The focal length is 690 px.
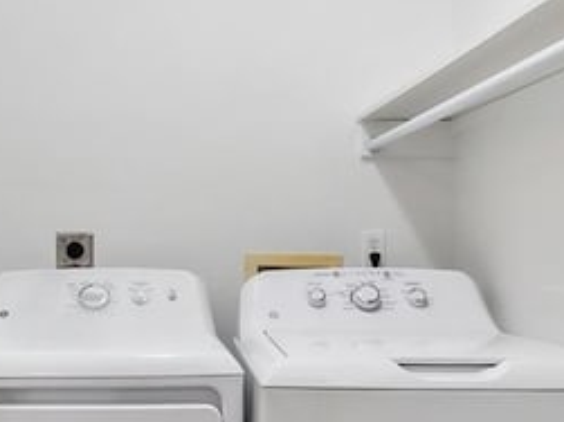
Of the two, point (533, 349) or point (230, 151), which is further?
point (230, 151)

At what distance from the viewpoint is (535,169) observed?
5.86ft

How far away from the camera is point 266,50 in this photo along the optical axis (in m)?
2.17

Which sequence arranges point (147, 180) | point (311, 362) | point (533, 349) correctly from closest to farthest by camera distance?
point (311, 362) → point (533, 349) → point (147, 180)

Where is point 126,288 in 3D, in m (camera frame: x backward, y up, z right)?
(-1.78, -0.20, -0.41)

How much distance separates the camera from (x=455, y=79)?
1.72 meters

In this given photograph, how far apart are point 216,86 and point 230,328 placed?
2.41 ft

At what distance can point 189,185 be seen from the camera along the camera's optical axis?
2095 millimetres

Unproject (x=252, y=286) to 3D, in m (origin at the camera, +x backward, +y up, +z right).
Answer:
(-1.79, -0.19, -0.08)

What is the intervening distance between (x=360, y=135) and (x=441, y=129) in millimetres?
247

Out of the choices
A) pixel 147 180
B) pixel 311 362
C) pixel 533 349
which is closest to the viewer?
pixel 311 362

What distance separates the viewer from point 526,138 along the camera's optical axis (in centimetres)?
183

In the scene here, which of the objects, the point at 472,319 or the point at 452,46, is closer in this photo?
the point at 472,319

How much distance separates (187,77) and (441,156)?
80cm

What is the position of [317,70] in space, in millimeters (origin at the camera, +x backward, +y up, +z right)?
(-2190, 419, 93)

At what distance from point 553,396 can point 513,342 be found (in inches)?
14.7

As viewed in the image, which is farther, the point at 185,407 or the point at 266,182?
the point at 266,182

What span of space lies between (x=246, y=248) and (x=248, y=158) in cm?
27

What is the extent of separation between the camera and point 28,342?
1.64 meters

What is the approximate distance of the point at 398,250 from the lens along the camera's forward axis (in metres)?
2.19

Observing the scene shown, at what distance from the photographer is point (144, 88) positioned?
2.09m

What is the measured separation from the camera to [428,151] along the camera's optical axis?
87.7 inches

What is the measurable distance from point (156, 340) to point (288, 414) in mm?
539
